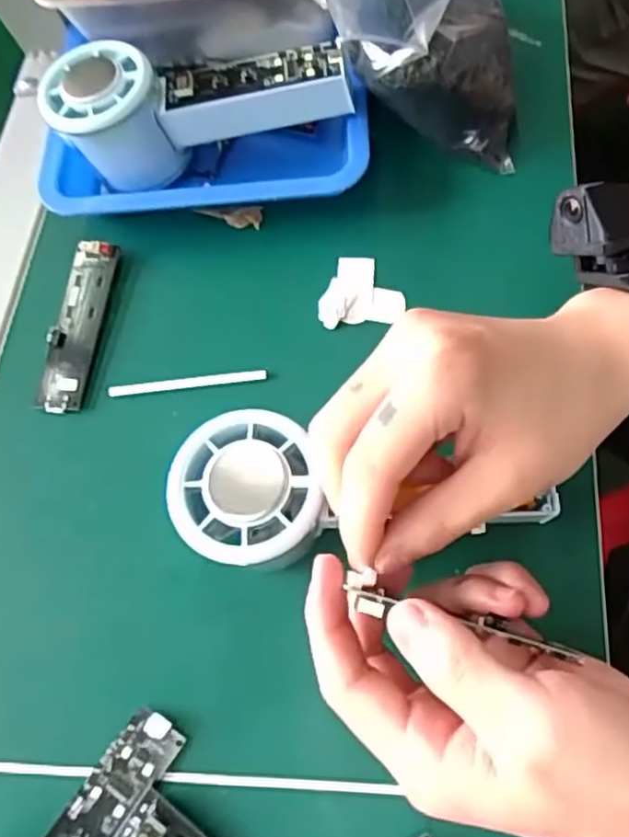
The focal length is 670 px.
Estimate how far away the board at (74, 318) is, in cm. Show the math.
Endpoints: (97, 240), (55, 414)
Actual size: about 9.1 cm
Apparent size = sqrt((97 - 55)^2 + (414 - 240)^2) = 179 px
Depth = focal length * actual size / apparent size = 670 * 9.1 / 179 = 34.1 cm
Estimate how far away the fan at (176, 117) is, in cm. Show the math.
Endpoints: (39, 109), (356, 109)
Actual size: about 17.0 cm
Apparent size = 356 - 39 = 317 px
Depth = focal length * actual size / apparent size = 670 * 17.0 / 317 = 35.9 cm
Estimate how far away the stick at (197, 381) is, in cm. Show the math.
Endpoints: (107, 392), (268, 374)
Actual size: about 8.0 cm
Apparent size = sqrt((268 - 107)^2 + (392 - 374)^2) = 162 px
Depth = focal length * actual size / apparent size = 670 * 8.0 / 162 = 33.1 cm
